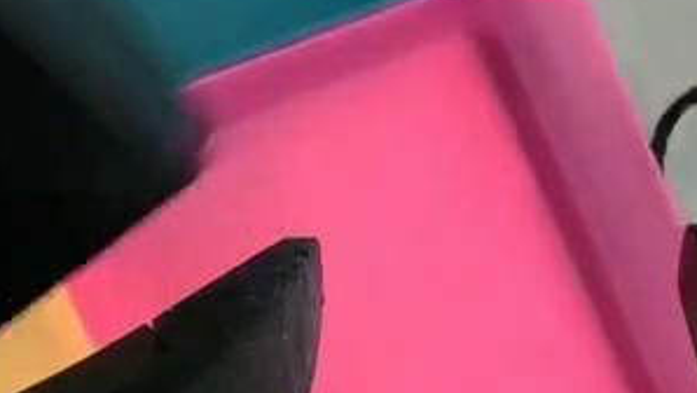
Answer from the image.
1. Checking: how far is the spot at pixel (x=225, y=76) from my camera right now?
0.258 meters.
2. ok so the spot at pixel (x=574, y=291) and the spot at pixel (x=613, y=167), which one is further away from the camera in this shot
The spot at pixel (x=574, y=291).
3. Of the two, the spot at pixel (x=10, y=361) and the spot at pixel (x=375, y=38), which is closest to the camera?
The spot at pixel (x=10, y=361), by the look of it.
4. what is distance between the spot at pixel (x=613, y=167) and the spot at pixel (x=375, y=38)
It comes to 0.101 meters.
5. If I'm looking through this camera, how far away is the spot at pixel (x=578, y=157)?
It's about 0.285 meters away.
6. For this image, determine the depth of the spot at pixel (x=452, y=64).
0.299 meters, roughly.
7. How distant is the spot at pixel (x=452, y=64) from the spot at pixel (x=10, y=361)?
The distance is about 0.184 meters.
